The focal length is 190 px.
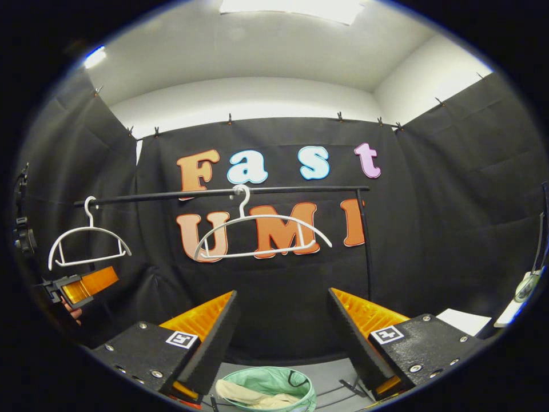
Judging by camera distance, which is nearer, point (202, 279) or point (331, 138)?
point (202, 279)

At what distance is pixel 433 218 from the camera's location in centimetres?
98.7

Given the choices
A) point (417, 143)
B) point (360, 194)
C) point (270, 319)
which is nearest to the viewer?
point (360, 194)

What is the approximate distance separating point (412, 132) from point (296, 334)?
6.672ft

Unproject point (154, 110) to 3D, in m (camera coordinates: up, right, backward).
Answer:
(1.308, -1.451, -1.543)

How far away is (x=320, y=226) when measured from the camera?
1030mm

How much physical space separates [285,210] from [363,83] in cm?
279.8

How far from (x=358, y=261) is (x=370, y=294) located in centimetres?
47.5

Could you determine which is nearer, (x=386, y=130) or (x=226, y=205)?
(x=226, y=205)

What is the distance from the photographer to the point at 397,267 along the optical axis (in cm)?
100.9

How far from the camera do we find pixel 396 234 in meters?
1.06

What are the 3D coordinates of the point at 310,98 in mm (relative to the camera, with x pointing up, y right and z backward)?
(1622, 464, -2006)

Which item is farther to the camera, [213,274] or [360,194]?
[213,274]

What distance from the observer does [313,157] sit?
1119 mm

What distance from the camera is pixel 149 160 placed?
104.1 centimetres

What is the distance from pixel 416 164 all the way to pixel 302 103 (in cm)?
159.9

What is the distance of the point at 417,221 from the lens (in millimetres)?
1096

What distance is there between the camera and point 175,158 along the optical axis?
1.08 m

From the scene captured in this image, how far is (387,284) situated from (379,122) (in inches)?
59.96

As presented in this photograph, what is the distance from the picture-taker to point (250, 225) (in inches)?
40.07

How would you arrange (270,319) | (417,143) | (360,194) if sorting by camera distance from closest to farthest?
1. (360,194)
2. (270,319)
3. (417,143)

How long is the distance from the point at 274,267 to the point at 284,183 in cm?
55.0

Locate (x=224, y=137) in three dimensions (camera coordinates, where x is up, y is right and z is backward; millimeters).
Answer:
(534, -345, -1144)
